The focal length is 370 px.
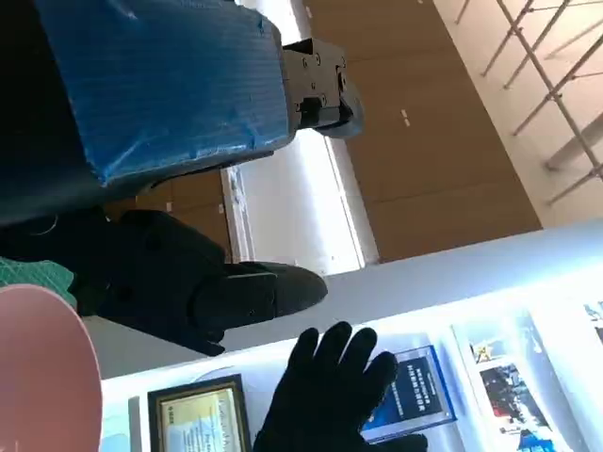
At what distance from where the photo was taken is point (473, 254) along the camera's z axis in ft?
3.352

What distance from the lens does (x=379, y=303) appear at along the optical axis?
0.962 m

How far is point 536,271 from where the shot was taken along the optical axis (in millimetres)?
1000

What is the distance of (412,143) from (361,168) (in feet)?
1.092

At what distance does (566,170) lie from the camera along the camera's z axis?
2.186 metres

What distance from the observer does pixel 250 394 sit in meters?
1.081

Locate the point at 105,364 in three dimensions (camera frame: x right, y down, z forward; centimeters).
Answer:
(-47.6, 33.5, 89.7)

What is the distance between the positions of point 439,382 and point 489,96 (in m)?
2.083

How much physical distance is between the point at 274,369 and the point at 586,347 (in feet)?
2.894

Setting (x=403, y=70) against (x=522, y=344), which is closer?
(x=522, y=344)

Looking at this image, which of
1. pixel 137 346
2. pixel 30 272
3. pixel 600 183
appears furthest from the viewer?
pixel 600 183

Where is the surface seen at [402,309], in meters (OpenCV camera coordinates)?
(0.265, 0.210, 0.956)

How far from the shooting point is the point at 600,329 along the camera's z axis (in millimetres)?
1013

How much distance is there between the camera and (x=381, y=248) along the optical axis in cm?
186.0

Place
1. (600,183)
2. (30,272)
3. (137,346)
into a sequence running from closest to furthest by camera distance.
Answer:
(30,272), (137,346), (600,183)

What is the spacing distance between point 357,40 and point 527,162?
4.268ft

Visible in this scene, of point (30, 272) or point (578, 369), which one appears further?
point (578, 369)

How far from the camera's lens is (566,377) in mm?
1059

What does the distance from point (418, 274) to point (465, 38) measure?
7.751 feet

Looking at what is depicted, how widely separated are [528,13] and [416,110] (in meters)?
1.287

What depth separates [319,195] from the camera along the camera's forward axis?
210.9 centimetres

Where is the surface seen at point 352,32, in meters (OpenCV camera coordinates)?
(0.343, -1.278, 2.394)
